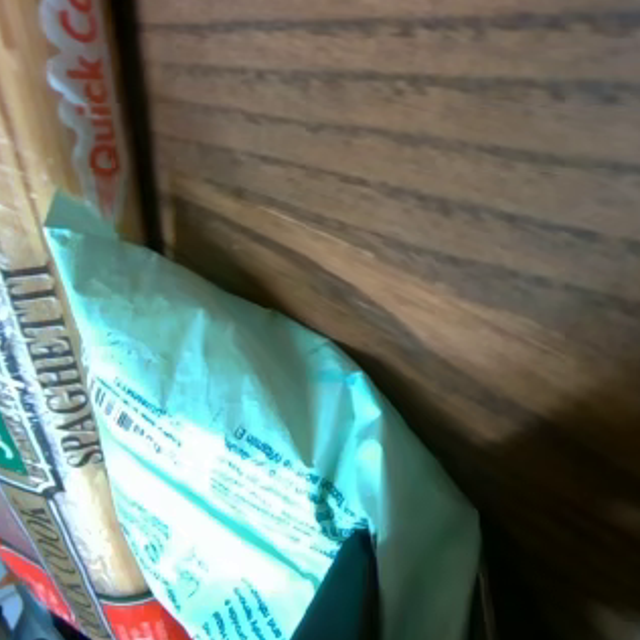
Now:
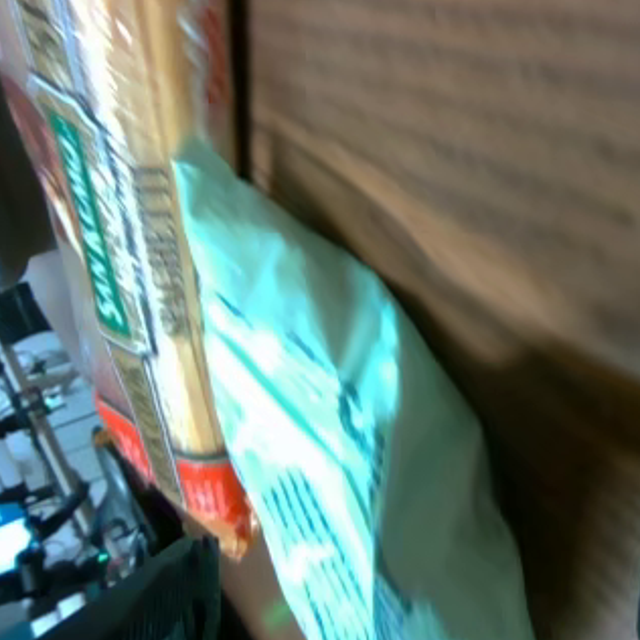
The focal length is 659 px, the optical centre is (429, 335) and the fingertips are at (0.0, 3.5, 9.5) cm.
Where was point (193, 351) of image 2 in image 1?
[105, 476]
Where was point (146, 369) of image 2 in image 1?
[52, 507]
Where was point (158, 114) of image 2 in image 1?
[30, 195]
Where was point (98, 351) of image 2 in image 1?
out of view
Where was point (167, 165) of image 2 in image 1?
[45, 250]
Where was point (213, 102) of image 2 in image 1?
[104, 174]
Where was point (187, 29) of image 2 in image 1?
[58, 87]
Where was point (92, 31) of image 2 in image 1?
out of view
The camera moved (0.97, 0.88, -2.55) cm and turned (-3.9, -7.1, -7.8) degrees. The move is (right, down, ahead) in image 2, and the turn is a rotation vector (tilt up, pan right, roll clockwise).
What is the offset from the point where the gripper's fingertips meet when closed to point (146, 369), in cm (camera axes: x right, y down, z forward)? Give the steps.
In image 1: (52, 507)
Lens distortion: small
With the camera's turn undone = (52, 507) rotated by (3.9, 7.1, 7.8) degrees = (142, 408)
Parallax in y = 408 - 369 = 39 px
Pixels from centre = 408 - 335 = 73 px
Depth = (focal length * move down - pixels from centre * move ahead) / parallax = (659 * 0.88 - 73 * (-2.55)) / 39 = (579.92 - (-186.15)) / 39 = 766.07 / 39 = 19.6 cm
Right of the camera = (x - centre x) * depth / focal length = (146 - 429) * 19.6 / 659 = -8.4 cm
Down from the camera = (y - centre y) * depth / focal length = (369 - 335) * 19.6 / 659 = 1.0 cm
Offset = (right, down, depth) - fingertips = (-8.4, 1.0, 19.6) - (0.0, 3.5, 9.5) = (-8.4, -2.5, 10.1) cm
Is that point where the fingertips would close? no
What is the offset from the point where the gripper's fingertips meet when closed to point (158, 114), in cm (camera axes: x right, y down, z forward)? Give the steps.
In image 1: (30, 195)
Lens distortion: small
With the camera's turn undone = (30, 195) rotated by (3.9, 7.1, 7.8) degrees = (152, 112)
Parallax in x = 152 - 158 = -6 px, too small to triangulate
Depth: about 13.0 cm
Right of the camera = (x - centre x) * depth / focal length = (158 - 429) * 13.0 / 659 = -5.3 cm
Down from the camera = (y - centre y) * depth / focal length = (114 - 335) * 13.0 / 659 = -4.4 cm
Offset = (right, down, depth) - fingertips = (-5.3, -4.4, 13.0) - (0.0, 3.5, 9.5) = (-5.3, -7.9, 3.5) cm
Is that point where the fingertips would close? no
